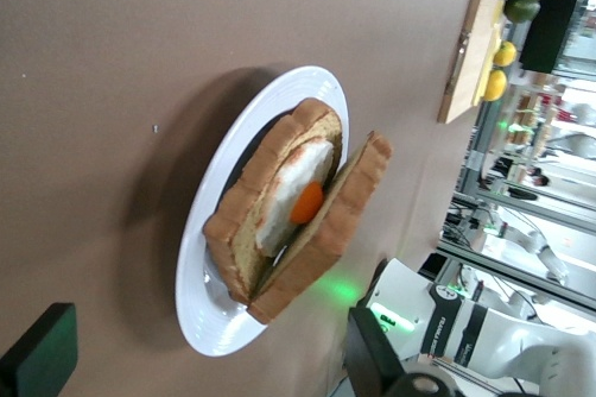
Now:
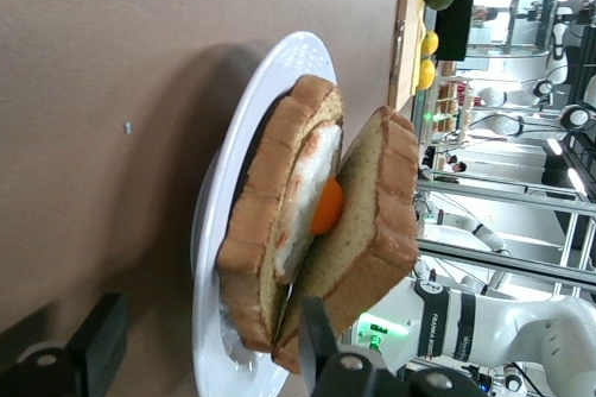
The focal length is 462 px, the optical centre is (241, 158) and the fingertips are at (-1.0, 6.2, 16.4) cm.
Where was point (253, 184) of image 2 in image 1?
[244, 179]
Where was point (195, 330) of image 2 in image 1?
[179, 275]
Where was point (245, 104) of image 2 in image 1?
[241, 119]
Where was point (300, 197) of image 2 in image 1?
[279, 194]
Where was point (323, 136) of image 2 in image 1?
[308, 150]
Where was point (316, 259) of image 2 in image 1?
[293, 242]
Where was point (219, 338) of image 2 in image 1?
[202, 285]
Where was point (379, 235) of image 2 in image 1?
[318, 232]
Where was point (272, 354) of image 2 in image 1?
[248, 306]
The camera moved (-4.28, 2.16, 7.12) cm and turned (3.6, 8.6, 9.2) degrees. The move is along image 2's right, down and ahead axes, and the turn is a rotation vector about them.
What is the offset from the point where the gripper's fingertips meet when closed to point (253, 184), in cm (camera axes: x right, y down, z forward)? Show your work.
Same point in image 1: (244, 179)
Lens distortion: small
Without the rotation = (244, 179) rotated by (-3.6, -8.6, -9.2) degrees = (180, 213)
Shift in x = 180 - 253 = -73 px
Pixels from centre = 180 - 241 = -61 px
Depth = (focal length * move right - pixels from centre * move ahead) / shift = (462 * (-4.28) - (-61) * 7.12) / (-73) = (-1977.36 - (-434.32)) / (-73) = -1543.04 / (-73) = 21.1 cm
Right of the camera = (x - centre x) * depth / focal length = (253 - 241) * 21.1 / 462 = 0.5 cm
Down from the camera = (y - centre y) * depth / focal length = (184 - 158) * 21.1 / 462 = 1.2 cm
From the fingertips = (right, down, depth) - fingertips = (0.5, 1.2, 21.1) - (-1.0, 6.2, 16.4) = (1.5, -5.0, 4.7) cm
Would the fingertips close on that exact spot? no
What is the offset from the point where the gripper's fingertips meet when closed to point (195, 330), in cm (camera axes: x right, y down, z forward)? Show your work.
Same point in image 1: (179, 275)
Lens distortion: small
Without the rotation = (179, 275) rotated by (-3.6, -8.6, -9.2) degrees = (128, 325)
Shift in x = 128 - 195 = -67 px
Pixels from centre = 128 - 241 = -113 px
Depth = (focal length * move right - pixels from centre * move ahead) / shift = (462 * (-4.28) - (-113) * 7.12) / (-67) = (-1977.36 - (-804.56)) / (-67) = -1172.8 / (-67) = 17.5 cm
Right of the camera = (x - centre x) * depth / focal length = (195 - 241) * 17.5 / 462 = -1.7 cm
Down from the camera = (y - centre y) * depth / focal length = (330 - 158) * 17.5 / 462 = 6.5 cm
From the fingertips = (right, down, depth) - fingertips = (-1.7, 6.5, 17.5) - (-1.0, 6.2, 16.4) = (-0.7, 0.3, 1.1) cm
Would the fingertips close on that exact spot? maybe
